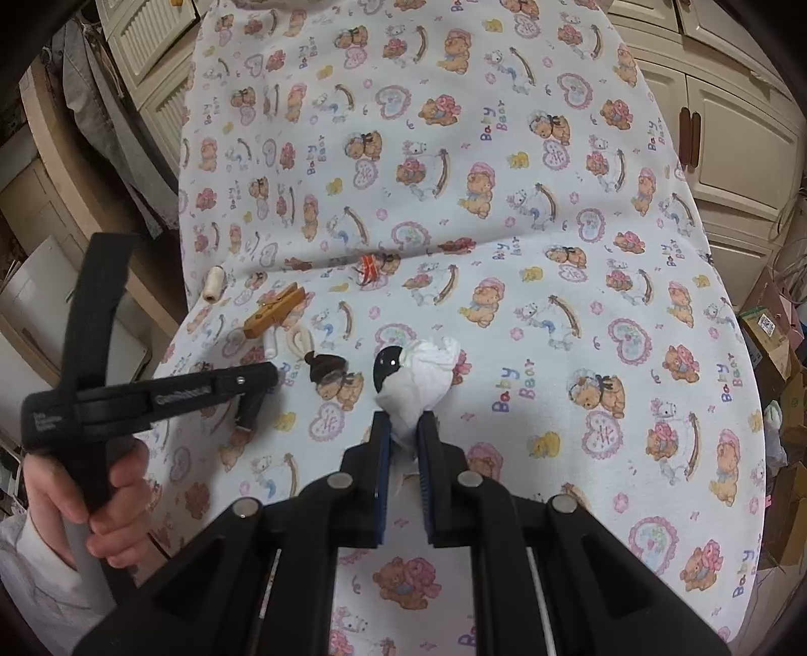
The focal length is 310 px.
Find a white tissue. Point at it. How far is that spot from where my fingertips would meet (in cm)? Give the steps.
Where the fingertips would meet: pixel (403, 426), depth ≈ 12.9 cm
White tissue: pixel (413, 390), depth ≈ 13.0 cm
Ahead = object depth - fingertip depth = 13.0 - 12.9 = 0.1 cm
Right of the fingertips ≈ 0.4 cm
Down from the fingertips ≈ -1.5 cm
Distance = √(ahead² + right² + down²) = √(0.1² + 0.4² + (-1.5)²) = 1.6 cm
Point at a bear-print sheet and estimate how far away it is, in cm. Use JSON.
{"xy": [488, 149], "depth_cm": 21.3}
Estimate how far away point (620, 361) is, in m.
0.16
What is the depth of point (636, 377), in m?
0.15
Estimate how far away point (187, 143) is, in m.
0.26
